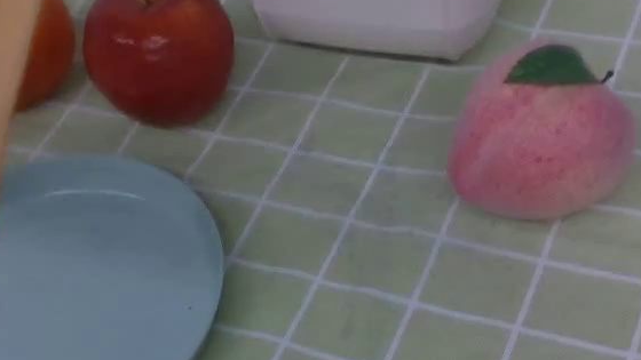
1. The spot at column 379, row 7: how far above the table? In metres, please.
Around 0.053 metres
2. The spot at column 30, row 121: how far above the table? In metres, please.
Around 0.000 metres
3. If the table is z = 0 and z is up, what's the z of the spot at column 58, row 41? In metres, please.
Around 0.037 metres
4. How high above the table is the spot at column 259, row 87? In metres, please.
Around 0.000 metres
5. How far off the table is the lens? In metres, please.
Around 0.381 metres
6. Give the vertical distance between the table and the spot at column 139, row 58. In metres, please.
Around 0.058 metres
